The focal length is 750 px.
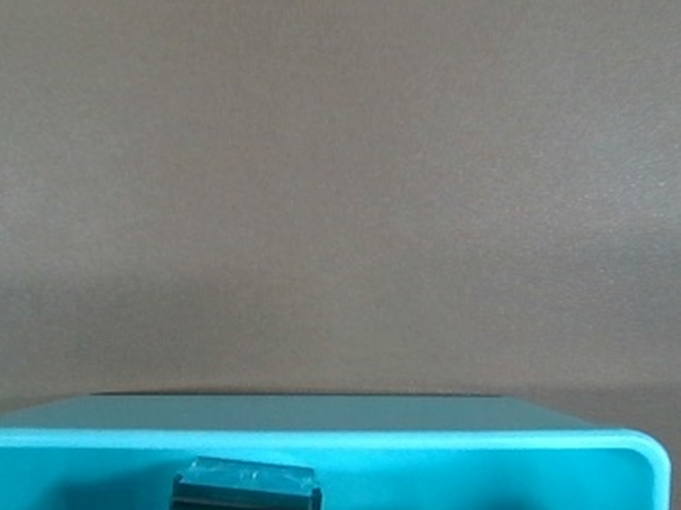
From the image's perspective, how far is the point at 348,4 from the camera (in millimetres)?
203

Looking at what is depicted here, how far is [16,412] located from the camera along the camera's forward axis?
0.19m

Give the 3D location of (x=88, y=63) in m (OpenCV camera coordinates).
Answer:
(-0.067, -0.051, 0.202)

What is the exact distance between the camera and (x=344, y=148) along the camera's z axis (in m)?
0.20

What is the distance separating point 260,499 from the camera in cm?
17.0

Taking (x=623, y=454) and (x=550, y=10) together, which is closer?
(x=623, y=454)

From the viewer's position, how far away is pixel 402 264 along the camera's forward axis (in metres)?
0.20

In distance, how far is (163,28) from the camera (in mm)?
202

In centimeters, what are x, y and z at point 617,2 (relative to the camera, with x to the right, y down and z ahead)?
(7.4, -6.7, 20.5)

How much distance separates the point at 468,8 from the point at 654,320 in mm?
99

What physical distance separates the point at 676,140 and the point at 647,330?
5.2 cm

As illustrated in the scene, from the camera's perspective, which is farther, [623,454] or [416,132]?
[416,132]

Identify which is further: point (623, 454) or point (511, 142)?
point (511, 142)

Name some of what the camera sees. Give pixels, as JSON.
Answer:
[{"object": "cyan bin", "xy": [272, 454]}]

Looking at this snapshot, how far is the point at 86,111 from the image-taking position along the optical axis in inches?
7.95

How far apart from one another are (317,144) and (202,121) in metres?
0.03

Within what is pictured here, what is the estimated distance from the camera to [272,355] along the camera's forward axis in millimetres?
205
